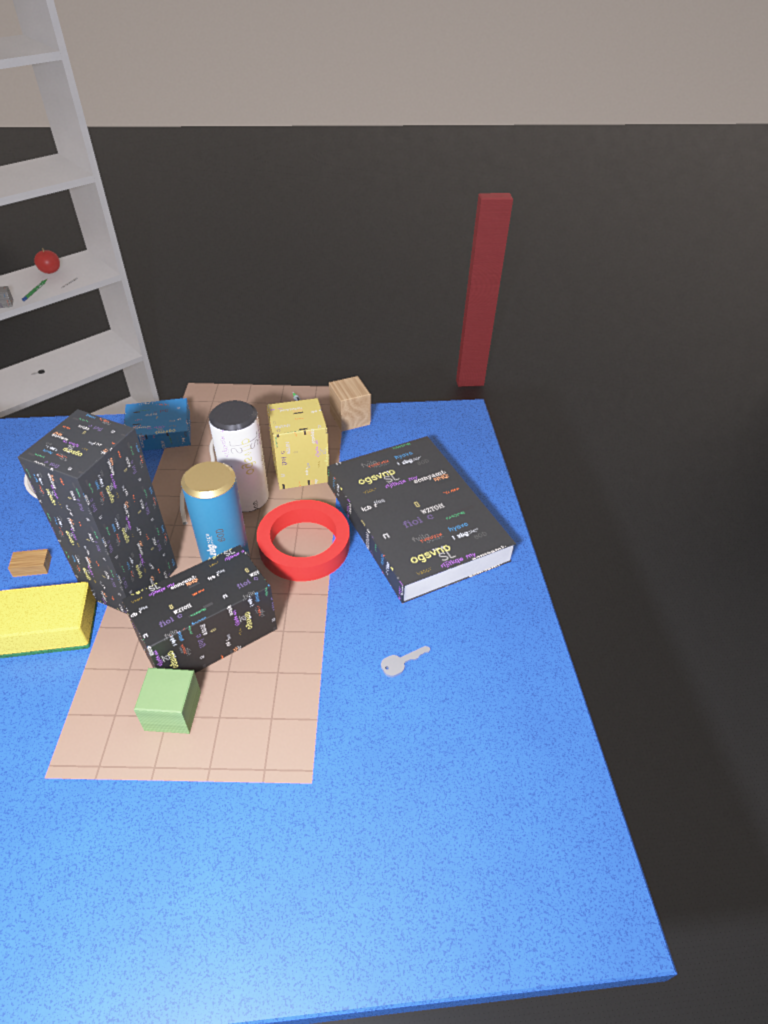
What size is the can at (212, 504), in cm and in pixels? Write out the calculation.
Actual size ≈ 9.7 cm
Endpoints: (205, 462), (221, 552)
Size in the image = √((221 - 205)² + (552 - 462)²) = 91 px
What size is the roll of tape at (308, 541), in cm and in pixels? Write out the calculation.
Actual size ≈ 10.2 cm
Endpoints: (257, 541), (348, 541)
Size in the image = 348 - 257 = 91 px
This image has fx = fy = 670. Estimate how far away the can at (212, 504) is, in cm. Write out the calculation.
Distance = focal length × actual size / size in the image = 670 × 9.7 / 91 = 71.4 cm
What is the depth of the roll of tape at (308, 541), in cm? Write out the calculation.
Distance = focal length × actual size / size in the image = 670 × 10.2 / 91 = 75.1 cm
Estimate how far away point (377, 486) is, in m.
0.812
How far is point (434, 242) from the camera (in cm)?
333.3
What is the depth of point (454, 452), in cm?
90.7
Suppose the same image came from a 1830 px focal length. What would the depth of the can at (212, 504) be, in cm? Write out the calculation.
Distance = focal length × actual size / size in the image = 1830 × 9.7 / 91 = 195.1 cm
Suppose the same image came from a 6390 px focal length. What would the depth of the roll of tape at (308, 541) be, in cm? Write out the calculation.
Distance = focal length × actual size / size in the image = 6390 × 10.2 / 91 = 716.2 cm
